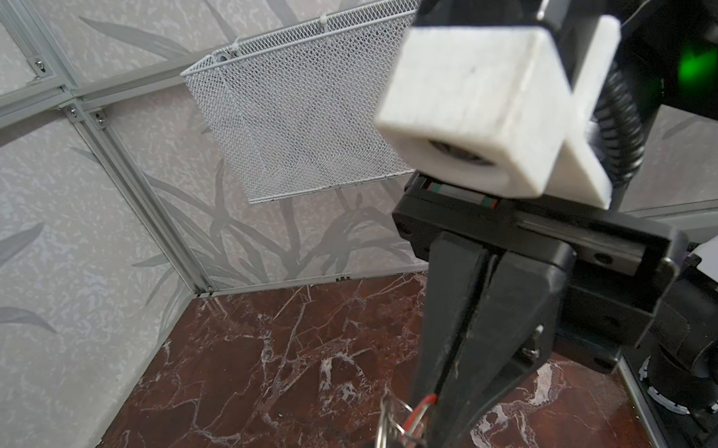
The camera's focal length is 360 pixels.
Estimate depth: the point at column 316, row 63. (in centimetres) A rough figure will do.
Approx. 52 centimetres.
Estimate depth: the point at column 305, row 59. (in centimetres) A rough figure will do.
Approx. 51 centimetres.
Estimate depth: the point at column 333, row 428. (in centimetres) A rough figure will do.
Approx. 43 centimetres.
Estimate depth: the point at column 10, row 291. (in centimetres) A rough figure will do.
Approx. 50 centimetres.
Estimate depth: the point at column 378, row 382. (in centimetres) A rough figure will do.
Approx. 46 centimetres.
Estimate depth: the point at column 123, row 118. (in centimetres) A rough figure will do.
Approx. 64 centimetres.
